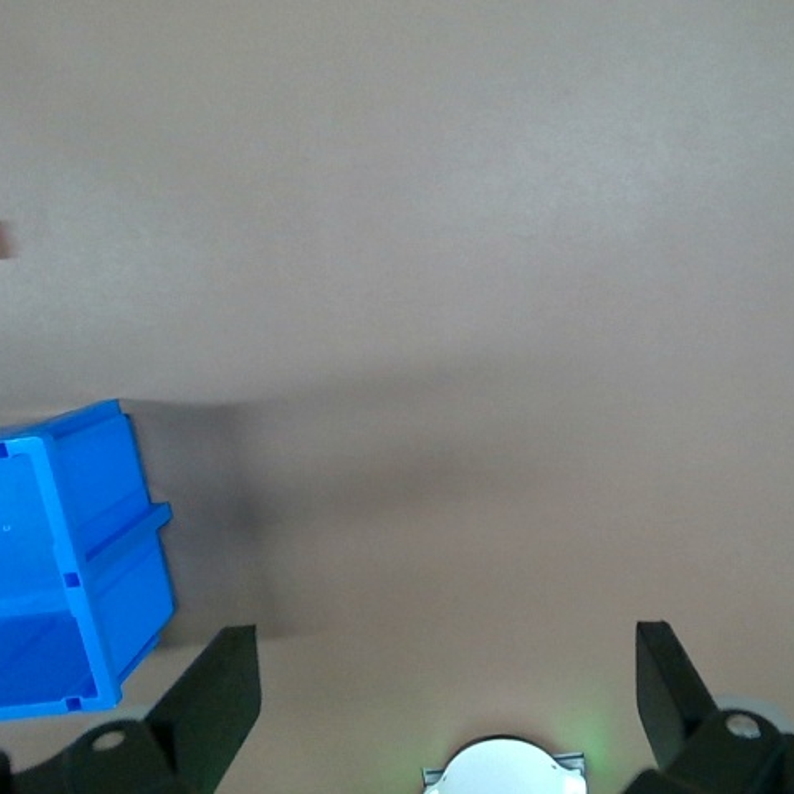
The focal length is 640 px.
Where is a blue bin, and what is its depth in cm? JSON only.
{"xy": [32, 599], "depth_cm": 68.8}
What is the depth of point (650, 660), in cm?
13.6
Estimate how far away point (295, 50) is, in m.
0.570
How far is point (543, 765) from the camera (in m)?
0.705
